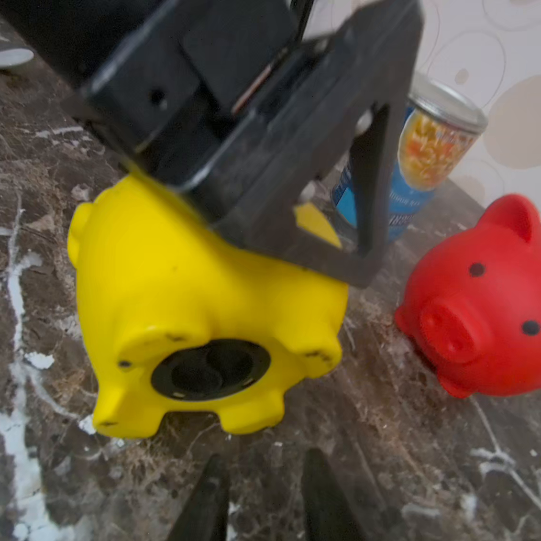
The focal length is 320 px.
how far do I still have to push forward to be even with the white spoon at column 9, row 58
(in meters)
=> 0.264
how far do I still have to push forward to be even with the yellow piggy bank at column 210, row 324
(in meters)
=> 0.016
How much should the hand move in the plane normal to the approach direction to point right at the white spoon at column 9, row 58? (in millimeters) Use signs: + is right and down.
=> (-222, -128)
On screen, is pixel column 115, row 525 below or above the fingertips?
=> below
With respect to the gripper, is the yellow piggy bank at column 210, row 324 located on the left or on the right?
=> left
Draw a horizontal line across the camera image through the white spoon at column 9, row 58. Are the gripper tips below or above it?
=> below
